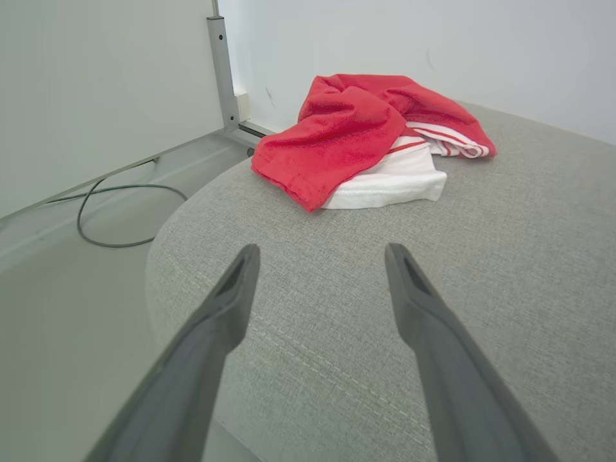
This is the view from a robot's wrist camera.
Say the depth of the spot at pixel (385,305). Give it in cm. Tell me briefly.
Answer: Close to 20.6cm.
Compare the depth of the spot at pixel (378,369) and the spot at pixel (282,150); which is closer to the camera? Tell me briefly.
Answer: The spot at pixel (378,369) is nearer.
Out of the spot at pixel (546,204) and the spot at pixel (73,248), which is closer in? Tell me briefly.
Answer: The spot at pixel (546,204).
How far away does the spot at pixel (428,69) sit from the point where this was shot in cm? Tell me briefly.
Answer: I'd estimate 66.7cm.
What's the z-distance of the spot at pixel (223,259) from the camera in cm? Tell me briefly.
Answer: The camera is 24.6cm from the spot at pixel (223,259).
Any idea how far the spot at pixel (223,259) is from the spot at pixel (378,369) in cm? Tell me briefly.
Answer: About 14.1cm.
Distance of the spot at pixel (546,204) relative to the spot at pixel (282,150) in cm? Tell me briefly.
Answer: ~24.2cm
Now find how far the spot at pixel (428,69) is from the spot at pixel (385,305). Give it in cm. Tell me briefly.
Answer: Somewhere around 64.4cm.
